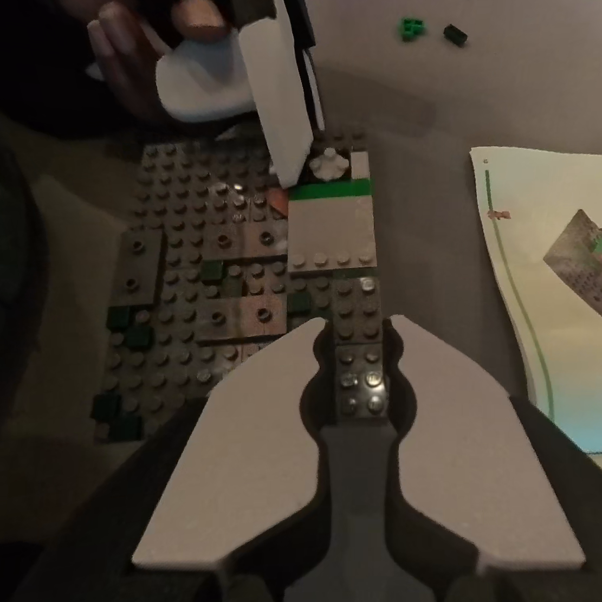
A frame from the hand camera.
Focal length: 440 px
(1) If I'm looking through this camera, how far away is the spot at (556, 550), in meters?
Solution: Its depth is about 0.056 meters.
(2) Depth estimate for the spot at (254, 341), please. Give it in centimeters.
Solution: Approximately 15.1 centimeters.
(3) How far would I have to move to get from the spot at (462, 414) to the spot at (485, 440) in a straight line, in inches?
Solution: The distance is about 0.3 inches.
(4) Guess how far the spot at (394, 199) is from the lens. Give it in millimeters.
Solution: 261 millimeters or so.
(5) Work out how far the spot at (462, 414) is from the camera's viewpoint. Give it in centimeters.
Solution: It's 8.4 centimeters away.
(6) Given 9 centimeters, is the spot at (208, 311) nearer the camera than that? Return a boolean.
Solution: false
